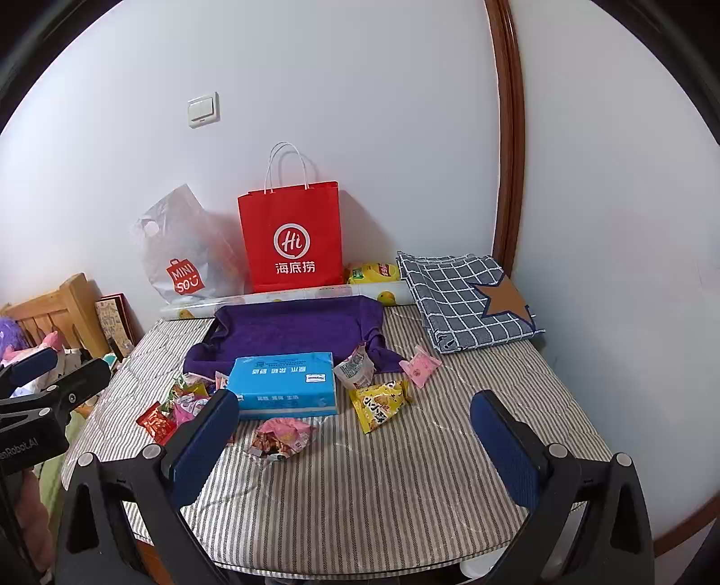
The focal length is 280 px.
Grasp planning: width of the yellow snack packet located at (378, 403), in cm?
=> 7.1cm.
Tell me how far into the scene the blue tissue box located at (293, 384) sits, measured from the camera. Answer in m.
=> 0.353m.
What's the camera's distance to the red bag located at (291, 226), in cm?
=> 58.3cm.
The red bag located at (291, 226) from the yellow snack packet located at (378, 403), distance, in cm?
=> 42.4cm.
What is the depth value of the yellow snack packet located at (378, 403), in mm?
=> 356mm.
